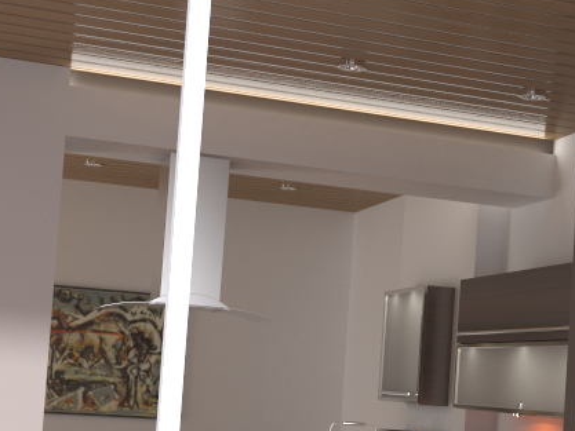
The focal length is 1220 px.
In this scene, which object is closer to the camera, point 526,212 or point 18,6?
point 18,6

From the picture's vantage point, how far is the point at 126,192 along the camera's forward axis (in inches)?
314

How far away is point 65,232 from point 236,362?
1.36m

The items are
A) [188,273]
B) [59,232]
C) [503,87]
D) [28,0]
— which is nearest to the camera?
[188,273]

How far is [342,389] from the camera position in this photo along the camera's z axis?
322 inches

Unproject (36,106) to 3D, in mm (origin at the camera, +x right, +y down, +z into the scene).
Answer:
(-971, -417, 4950)

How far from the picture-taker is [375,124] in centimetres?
535

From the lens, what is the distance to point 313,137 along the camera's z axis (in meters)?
5.23

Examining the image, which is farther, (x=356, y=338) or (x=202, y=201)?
(x=356, y=338)

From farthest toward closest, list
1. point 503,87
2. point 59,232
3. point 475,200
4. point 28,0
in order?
point 59,232 > point 475,200 > point 503,87 > point 28,0

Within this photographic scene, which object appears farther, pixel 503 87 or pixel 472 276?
pixel 472 276

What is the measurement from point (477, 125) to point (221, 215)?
1.20m

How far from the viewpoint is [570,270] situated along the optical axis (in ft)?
15.1

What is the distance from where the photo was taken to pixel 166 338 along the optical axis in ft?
5.06

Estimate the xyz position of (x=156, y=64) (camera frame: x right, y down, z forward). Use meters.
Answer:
(-0.49, -0.57, 4.82)

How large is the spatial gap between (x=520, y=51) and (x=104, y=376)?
4369mm

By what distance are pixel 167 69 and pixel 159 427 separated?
3477 mm

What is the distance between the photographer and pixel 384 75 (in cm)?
468

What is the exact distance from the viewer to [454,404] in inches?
218

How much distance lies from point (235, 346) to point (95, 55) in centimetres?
358

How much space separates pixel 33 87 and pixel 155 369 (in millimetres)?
3270

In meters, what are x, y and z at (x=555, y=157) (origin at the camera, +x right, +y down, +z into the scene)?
(1.22, -0.27, 5.53)

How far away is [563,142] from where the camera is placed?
5.47m
